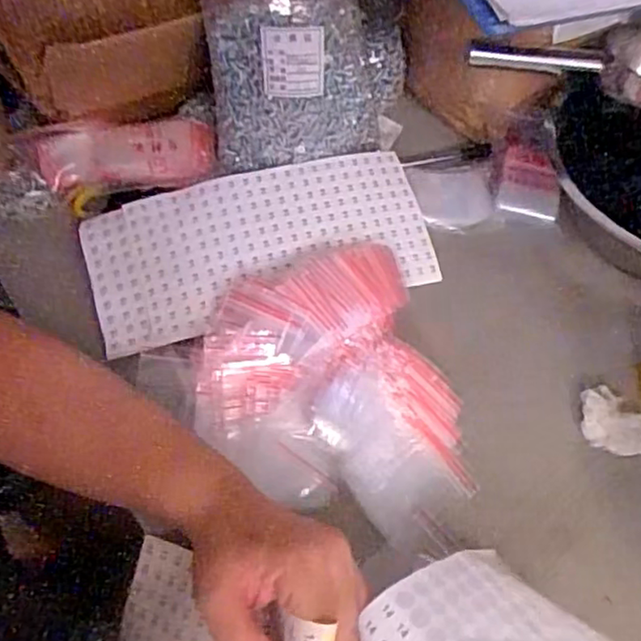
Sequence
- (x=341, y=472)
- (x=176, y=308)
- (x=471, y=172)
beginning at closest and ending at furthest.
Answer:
(x=341, y=472) < (x=176, y=308) < (x=471, y=172)

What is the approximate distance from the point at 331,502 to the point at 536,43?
0.385 meters

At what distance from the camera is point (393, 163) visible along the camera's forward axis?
54.5 centimetres

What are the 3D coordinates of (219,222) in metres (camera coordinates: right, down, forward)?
(-0.077, -0.075, 0.505)

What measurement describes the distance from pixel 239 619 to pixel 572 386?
0.962ft

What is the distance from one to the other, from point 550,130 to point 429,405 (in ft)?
0.896

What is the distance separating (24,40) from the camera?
470mm

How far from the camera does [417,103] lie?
2.021 ft

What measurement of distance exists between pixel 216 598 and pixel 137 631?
0.107 metres

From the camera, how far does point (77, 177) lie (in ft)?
1.788

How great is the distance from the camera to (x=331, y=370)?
1.474ft

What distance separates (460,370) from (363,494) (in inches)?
5.01

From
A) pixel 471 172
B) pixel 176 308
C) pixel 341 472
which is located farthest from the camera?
pixel 471 172

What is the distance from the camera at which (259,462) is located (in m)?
0.424

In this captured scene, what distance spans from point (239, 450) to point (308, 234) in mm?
180

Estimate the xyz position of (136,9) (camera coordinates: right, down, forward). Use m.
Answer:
(-0.131, -0.222, 0.481)

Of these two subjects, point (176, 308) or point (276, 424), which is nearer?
point (276, 424)

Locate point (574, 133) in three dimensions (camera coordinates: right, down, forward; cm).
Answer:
(21.3, -15.6, 53.3)

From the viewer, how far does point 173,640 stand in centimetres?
36.6

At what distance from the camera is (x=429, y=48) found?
1.839 ft

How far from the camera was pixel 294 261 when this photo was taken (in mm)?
491

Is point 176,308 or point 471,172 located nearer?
point 176,308

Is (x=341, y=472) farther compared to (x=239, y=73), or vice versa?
(x=239, y=73)
